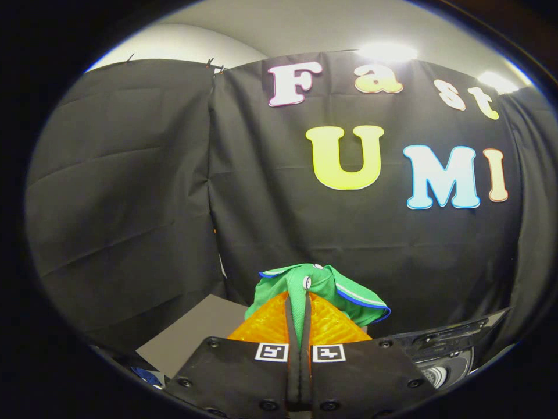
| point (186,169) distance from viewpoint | 0.767 m |
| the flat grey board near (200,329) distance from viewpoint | 0.300 m |
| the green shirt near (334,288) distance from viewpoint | 0.137 m |
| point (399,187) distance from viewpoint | 0.659 m |
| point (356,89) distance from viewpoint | 0.646 m |
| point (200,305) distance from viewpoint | 0.381 m |
